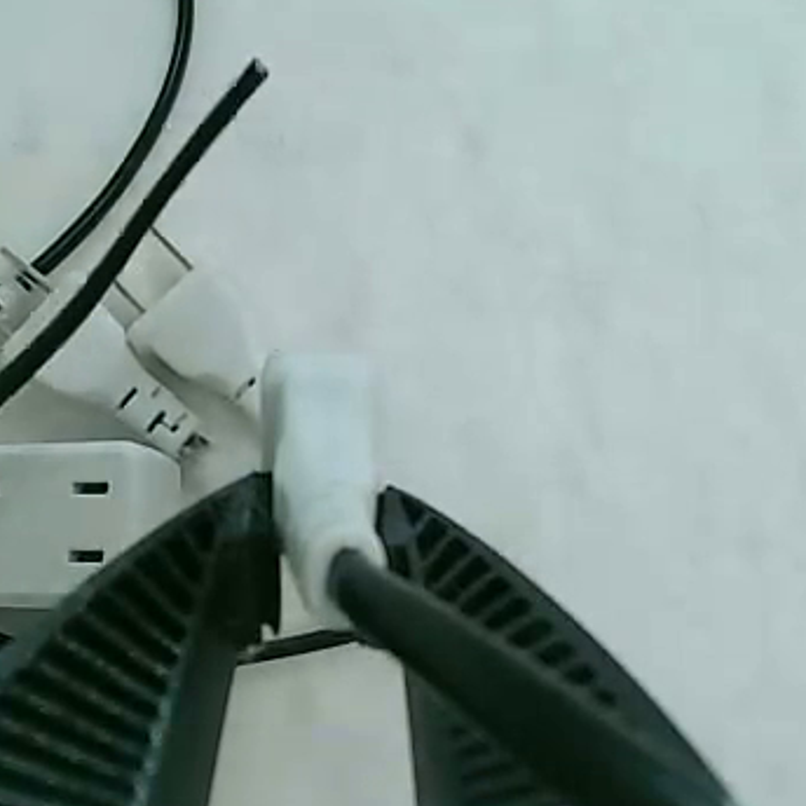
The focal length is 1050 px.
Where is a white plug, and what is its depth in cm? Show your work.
Pixel: (317, 441)
Edges: (276, 492), (378, 484)
Apparent size = sqrt((378 - 276)^2 + (492 - 484)^2) = 102 px
Real size: about 1.2 cm
Depth = focal length * real size / apparent size = 1050 * 1.2 / 102 = 12.4 cm
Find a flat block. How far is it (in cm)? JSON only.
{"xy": [33, 521], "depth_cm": 18.6}
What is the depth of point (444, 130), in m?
0.217
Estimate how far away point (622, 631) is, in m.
0.189
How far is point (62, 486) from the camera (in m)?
0.186
